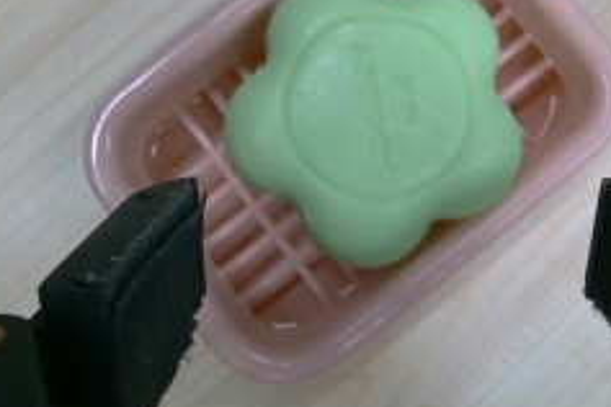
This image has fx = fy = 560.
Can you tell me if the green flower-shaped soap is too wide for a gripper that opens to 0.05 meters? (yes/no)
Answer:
Yes.
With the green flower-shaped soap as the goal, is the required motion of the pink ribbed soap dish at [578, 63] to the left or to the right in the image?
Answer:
Left.
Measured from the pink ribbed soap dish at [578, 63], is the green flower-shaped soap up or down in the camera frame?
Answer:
Down.
